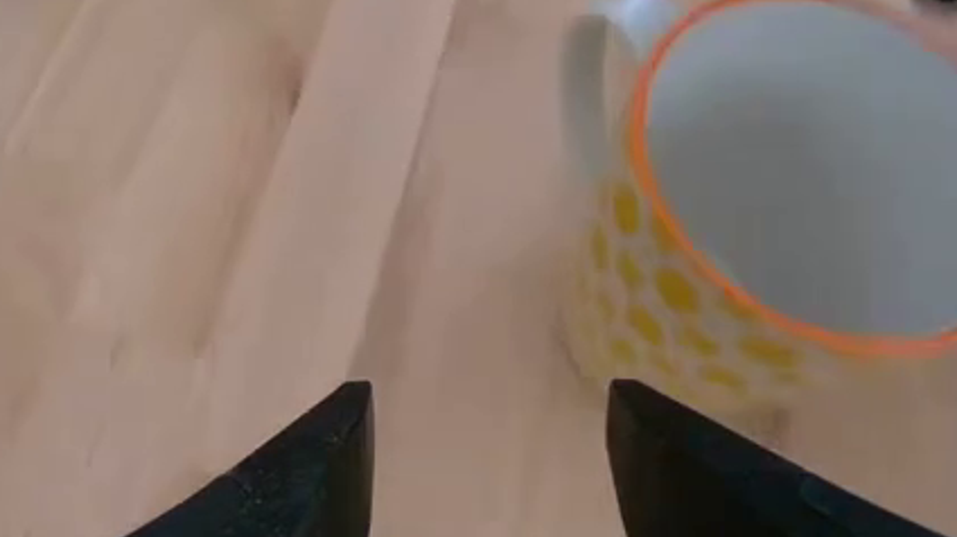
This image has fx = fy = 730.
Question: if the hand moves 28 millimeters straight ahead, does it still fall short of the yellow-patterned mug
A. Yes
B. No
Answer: A.

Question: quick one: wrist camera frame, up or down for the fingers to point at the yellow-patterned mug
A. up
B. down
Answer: A.

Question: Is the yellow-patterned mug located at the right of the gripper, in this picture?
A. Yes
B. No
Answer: A.

